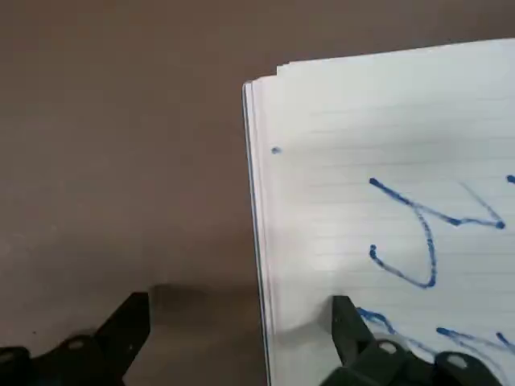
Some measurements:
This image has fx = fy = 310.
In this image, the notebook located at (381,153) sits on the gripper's right.
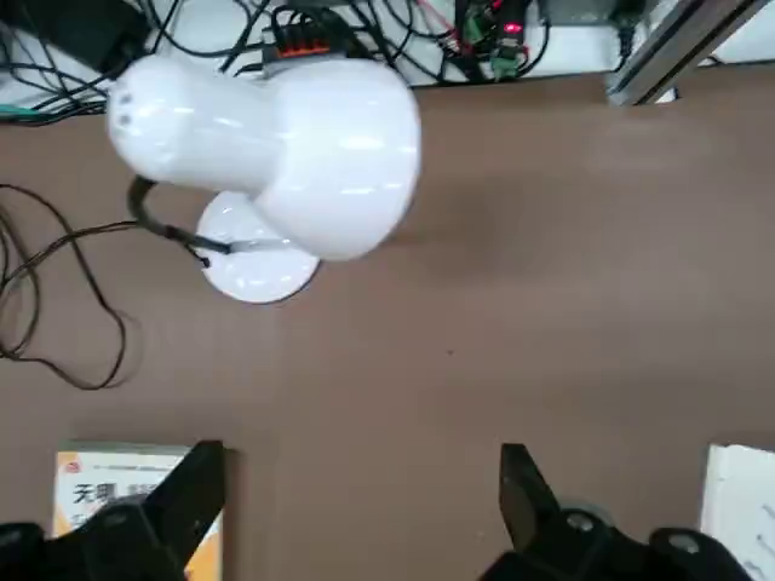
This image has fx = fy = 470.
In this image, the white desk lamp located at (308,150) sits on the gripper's left.
